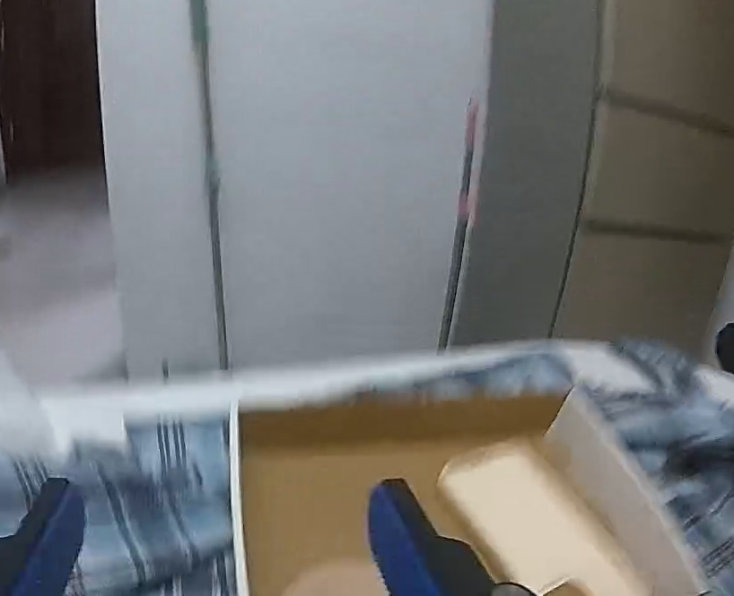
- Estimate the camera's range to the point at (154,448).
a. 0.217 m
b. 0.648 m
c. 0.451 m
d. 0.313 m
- d. 0.313 m
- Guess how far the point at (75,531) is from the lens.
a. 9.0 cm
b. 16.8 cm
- a. 9.0 cm
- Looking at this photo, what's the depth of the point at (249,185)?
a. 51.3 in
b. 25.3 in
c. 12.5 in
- a. 51.3 in
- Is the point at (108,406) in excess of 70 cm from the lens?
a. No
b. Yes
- a. No
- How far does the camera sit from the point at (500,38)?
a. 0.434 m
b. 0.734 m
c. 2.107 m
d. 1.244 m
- d. 1.244 m
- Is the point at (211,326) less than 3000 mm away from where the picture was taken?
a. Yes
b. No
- a. Yes
